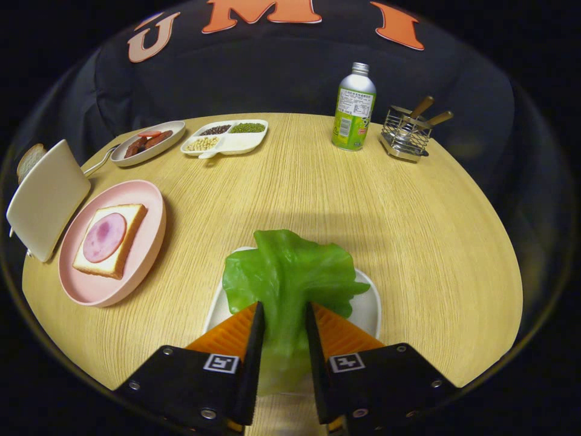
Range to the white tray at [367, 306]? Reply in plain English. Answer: The camera sees the white tray at [367, 306] at a depth of 153 mm.
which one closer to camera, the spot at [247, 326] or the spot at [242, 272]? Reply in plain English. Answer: Comparing the spot at [247, 326] with the spot at [242, 272], the nearer to the camera is the spot at [247, 326].
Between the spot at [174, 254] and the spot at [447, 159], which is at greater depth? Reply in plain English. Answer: For the spot at [174, 254] versus the spot at [447, 159], the deeper object is the spot at [447, 159].
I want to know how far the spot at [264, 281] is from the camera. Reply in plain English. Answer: The estimated depth of the spot at [264, 281] from the camera is 140 mm.
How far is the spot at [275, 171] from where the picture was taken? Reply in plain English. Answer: From the viewpoint of this photo, the spot at [275, 171] is 292 mm away.
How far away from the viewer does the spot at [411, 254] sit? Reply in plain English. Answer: From the viewpoint of this photo, the spot at [411, 254] is 195 mm away.
